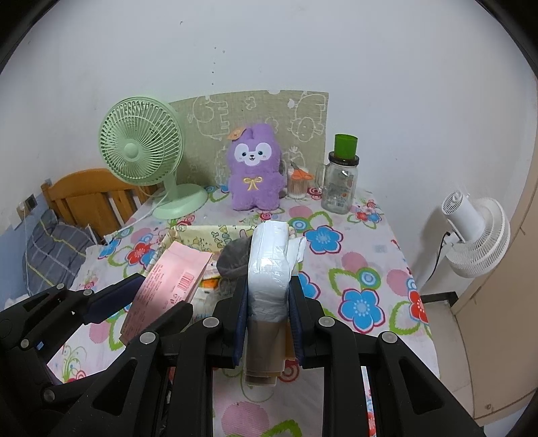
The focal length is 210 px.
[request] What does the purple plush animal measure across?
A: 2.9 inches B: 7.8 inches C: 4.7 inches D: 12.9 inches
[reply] C
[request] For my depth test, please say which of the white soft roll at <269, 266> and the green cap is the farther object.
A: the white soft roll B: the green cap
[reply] B
